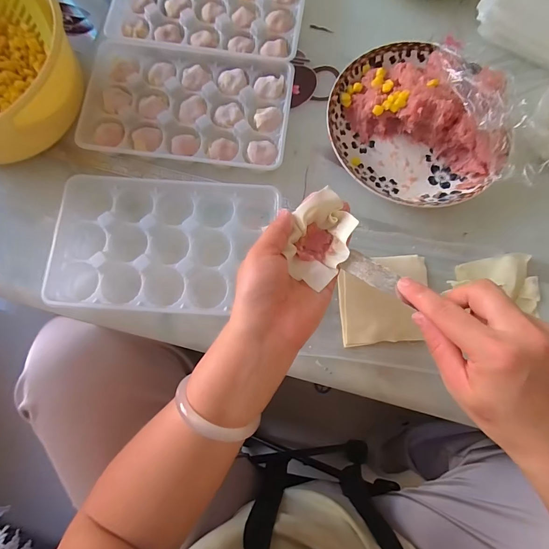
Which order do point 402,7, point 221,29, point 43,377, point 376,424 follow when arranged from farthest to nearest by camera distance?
point 376,424 → point 402,7 → point 221,29 → point 43,377

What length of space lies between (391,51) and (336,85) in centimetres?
8.4

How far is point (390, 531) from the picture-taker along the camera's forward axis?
38.5cm

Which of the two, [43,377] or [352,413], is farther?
[352,413]

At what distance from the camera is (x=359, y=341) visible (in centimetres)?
33.2

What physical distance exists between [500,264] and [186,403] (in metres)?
0.336

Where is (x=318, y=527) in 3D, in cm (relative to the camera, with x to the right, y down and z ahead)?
(4.7, 27.3, 35.1)

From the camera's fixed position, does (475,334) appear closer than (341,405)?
Yes

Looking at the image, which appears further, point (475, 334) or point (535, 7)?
point (535, 7)

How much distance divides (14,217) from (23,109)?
0.128 m

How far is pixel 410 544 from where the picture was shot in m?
0.376

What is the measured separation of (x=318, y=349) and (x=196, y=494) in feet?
0.531

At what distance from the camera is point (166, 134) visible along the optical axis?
1.198 feet

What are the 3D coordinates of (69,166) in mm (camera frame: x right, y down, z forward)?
(-236, -124, 375)

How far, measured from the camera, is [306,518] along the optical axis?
0.359m

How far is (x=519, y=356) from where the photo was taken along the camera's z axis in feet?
0.644

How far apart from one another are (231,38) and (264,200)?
8.41 inches

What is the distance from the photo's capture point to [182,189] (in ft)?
1.145

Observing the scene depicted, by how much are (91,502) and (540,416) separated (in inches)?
12.99

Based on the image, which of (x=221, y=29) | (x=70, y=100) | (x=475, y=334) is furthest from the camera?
(x=221, y=29)

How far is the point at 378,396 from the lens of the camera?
0.339m

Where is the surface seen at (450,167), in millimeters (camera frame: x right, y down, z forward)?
(200, -121, 370)

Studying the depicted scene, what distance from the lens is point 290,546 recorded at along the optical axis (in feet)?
1.062
